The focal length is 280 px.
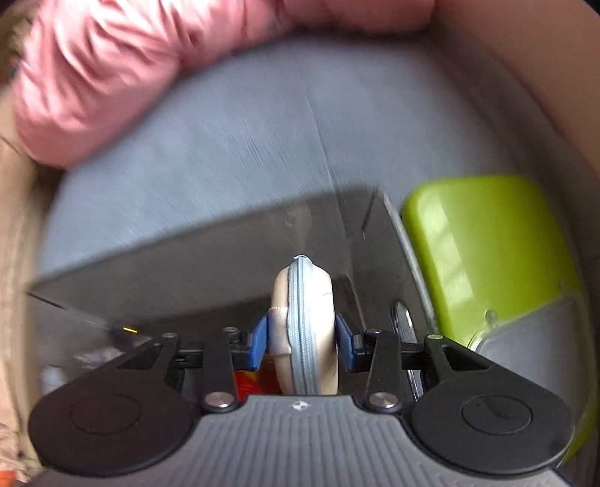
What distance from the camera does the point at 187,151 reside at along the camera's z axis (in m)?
0.369

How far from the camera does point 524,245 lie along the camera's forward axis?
0.792 ft

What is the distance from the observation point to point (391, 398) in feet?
0.189

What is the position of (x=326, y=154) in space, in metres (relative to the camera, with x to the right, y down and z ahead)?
(0.027, -0.132, 0.340)

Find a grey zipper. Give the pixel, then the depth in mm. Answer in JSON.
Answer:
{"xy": [305, 330], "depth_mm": 115}

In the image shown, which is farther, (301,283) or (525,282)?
(525,282)

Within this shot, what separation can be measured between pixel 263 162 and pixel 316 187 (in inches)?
3.21

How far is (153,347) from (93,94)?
18.11 inches

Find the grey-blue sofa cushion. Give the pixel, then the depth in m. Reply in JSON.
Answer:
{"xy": [263, 135], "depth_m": 0.364}

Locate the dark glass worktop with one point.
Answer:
[210,247]

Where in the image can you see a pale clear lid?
(537,350)

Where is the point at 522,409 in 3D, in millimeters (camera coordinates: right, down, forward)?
(51, 36, 44)

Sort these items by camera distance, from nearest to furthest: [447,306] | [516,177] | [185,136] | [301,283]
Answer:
[301,283]
[447,306]
[516,177]
[185,136]

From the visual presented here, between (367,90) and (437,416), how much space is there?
18.19 inches

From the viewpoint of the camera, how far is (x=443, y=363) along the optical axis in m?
0.071

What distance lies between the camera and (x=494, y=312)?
0.219m

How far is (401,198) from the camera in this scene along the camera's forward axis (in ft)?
0.993

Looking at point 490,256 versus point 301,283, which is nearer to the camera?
point 301,283

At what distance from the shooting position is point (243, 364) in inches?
3.50

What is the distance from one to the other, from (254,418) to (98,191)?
0.479 m

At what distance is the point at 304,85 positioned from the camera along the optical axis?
40.6 centimetres
